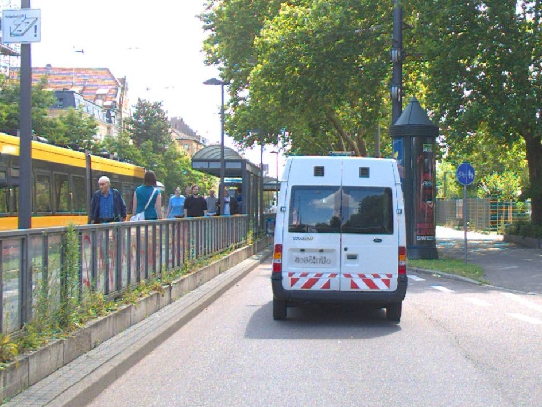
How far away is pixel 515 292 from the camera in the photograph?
19492 millimetres

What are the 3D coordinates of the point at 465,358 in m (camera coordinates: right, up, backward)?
(2.15, -1.64, -10.09)

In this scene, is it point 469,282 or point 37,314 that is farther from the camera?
point 469,282

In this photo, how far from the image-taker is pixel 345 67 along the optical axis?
38958mm

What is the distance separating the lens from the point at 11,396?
23.5 ft

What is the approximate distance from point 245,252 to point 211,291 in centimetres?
1118

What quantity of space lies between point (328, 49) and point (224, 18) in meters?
8.52

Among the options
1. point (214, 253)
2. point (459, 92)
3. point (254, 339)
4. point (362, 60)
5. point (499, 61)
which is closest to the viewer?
point (254, 339)

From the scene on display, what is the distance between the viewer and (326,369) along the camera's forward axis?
940 centimetres

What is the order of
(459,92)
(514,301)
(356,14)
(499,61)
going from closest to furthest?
1. (514,301)
2. (459,92)
3. (499,61)
4. (356,14)

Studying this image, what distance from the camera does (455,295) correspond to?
18.9m

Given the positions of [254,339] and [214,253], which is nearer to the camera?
[254,339]

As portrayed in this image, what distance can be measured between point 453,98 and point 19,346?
2801cm

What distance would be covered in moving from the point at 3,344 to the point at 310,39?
106ft

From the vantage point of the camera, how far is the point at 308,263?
41.4ft

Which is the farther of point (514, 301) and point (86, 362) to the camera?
point (514, 301)

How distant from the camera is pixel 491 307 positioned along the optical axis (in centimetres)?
1630

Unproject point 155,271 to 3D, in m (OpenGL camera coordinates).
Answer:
(-1.68, -0.96, -13.97)

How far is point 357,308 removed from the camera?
13186 mm

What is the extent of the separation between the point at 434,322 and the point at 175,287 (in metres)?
4.07

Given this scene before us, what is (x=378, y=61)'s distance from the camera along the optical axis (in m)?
45.4

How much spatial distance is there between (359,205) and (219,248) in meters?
7.82

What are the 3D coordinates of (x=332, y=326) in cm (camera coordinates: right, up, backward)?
(88, -165, -1310)
